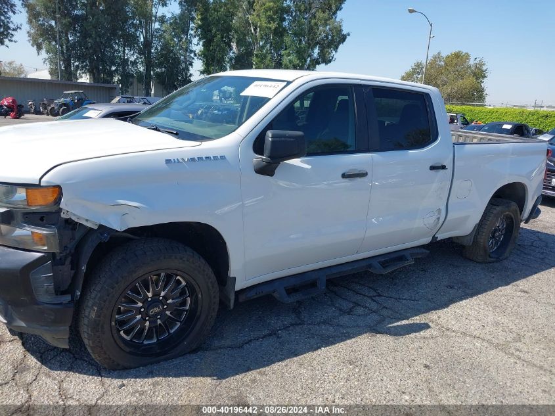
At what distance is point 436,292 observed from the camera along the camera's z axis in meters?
4.40

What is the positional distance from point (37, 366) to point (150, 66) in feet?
154

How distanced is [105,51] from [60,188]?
154ft

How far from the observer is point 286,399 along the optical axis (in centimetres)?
268

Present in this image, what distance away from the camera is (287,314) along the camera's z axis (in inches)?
147

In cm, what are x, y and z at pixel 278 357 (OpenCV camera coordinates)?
(0, 105, 310)

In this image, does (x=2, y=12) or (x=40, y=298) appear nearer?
(x=40, y=298)

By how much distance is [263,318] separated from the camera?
3648 millimetres

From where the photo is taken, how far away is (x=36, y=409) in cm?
244

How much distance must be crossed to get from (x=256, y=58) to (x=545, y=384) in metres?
39.8

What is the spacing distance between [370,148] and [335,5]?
141ft

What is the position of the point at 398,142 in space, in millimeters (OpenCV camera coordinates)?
(1059, -570, 3881)

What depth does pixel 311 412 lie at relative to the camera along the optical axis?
2.59 meters

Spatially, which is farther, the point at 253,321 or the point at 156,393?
the point at 253,321

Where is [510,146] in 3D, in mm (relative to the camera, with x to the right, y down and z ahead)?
(2534, -673, 4828)

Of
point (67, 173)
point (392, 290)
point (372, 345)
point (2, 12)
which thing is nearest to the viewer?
point (67, 173)

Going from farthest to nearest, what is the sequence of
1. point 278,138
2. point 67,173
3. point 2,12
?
point 2,12
point 278,138
point 67,173

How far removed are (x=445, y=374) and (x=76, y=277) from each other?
2.48 meters

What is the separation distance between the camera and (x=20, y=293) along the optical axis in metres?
2.42

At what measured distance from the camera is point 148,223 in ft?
8.50

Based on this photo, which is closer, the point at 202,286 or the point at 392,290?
the point at 202,286

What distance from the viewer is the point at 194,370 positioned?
288 centimetres

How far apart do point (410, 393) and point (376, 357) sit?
402 millimetres
